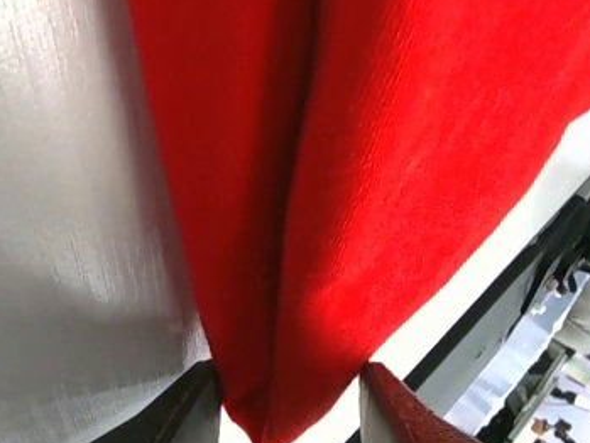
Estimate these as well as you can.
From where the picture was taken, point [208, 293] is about 11.7 cm away.
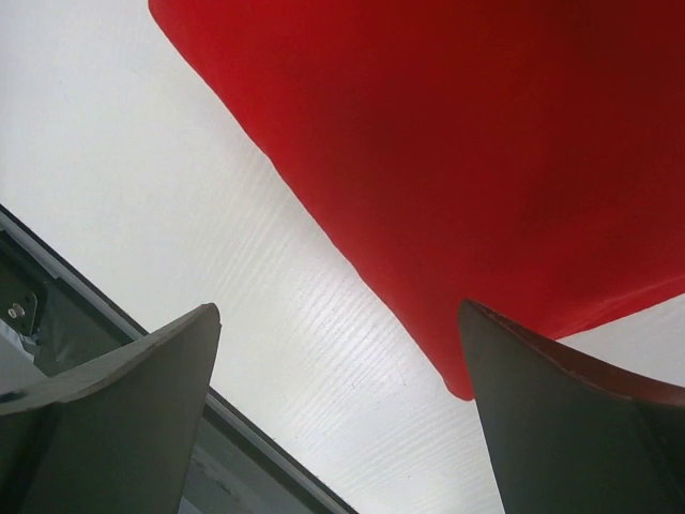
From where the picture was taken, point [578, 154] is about 14.7 cm away.
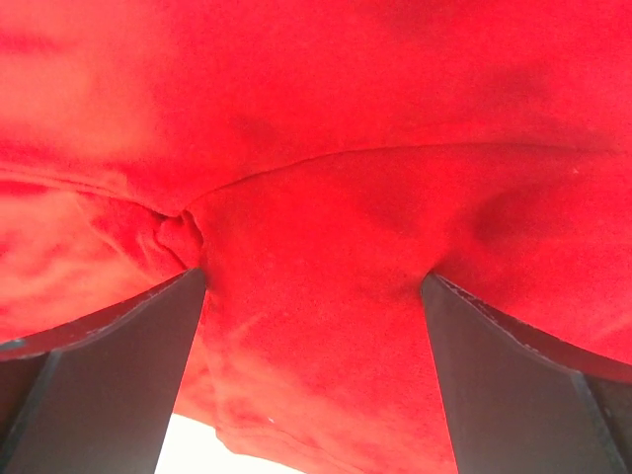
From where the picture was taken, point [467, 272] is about 13.9 cm away.
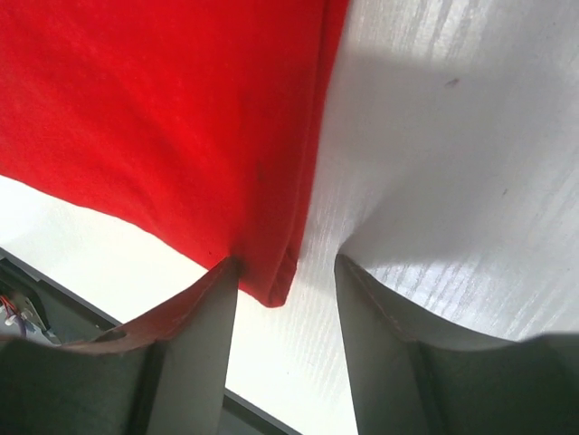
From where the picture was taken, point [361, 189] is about 13.2 cm away.
